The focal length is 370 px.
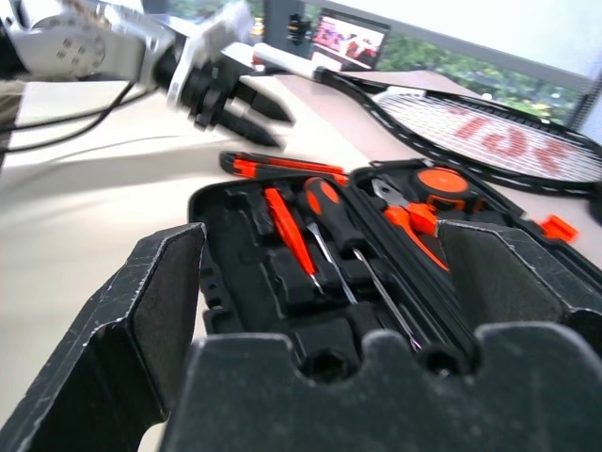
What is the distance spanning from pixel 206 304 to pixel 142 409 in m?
0.17

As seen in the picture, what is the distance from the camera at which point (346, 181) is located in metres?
0.34

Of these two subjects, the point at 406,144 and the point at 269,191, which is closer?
the point at 269,191

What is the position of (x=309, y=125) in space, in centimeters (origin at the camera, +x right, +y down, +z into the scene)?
(2.1, -14.0, 53.4)

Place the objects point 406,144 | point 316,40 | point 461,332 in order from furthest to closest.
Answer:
point 316,40, point 406,144, point 461,332

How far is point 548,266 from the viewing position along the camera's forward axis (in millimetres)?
66

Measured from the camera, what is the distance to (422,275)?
0.25 meters

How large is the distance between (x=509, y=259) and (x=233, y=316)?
181 millimetres

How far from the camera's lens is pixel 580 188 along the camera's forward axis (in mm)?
427

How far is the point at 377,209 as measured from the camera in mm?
306

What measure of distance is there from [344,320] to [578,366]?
0.19 metres

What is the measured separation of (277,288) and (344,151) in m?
0.27

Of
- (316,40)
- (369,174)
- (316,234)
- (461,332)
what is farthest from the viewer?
(316,40)

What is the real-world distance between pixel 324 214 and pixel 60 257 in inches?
7.98

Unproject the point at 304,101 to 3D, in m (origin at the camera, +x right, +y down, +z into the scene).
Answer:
(0.014, -0.203, 0.618)

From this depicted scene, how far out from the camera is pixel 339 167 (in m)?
0.41

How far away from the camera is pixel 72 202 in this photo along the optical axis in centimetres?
33.0

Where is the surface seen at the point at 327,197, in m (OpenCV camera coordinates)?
(0.027, -0.022, 0.312)

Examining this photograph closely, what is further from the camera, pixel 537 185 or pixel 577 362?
pixel 537 185

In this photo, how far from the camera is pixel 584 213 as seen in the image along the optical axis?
16.17 inches

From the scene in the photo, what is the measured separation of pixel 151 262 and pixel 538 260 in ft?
0.23

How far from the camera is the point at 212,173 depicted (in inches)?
15.51

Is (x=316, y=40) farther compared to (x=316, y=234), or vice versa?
(x=316, y=40)
